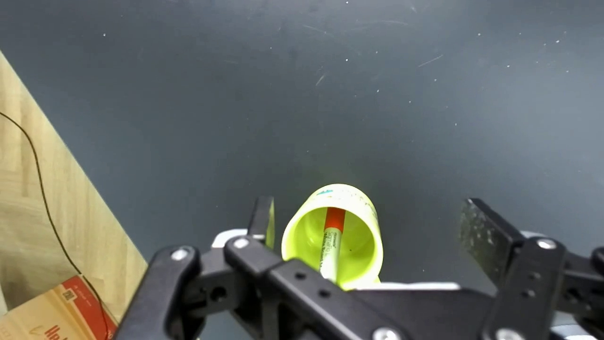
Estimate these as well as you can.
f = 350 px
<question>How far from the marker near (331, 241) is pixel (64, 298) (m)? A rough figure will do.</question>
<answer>1.31 m</answer>
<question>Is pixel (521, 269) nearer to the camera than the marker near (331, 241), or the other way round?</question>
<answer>Pixel (521, 269)</answer>
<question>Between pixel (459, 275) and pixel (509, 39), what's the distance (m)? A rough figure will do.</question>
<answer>0.24 m</answer>
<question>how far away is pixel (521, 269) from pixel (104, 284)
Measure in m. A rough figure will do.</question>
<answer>1.54 m</answer>
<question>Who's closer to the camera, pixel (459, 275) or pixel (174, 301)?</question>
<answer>Pixel (174, 301)</answer>
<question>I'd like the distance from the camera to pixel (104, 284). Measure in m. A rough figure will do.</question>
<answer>1.33 m</answer>
